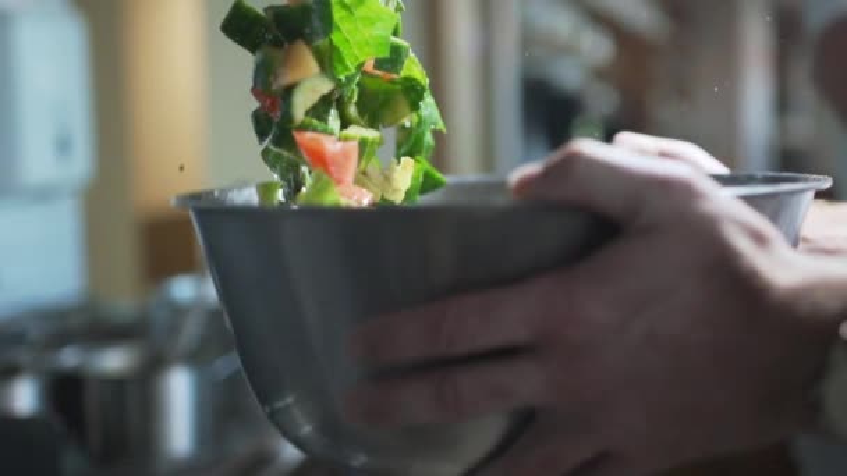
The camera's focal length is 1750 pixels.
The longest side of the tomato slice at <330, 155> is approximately 1 inch.
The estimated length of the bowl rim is 10 inches.
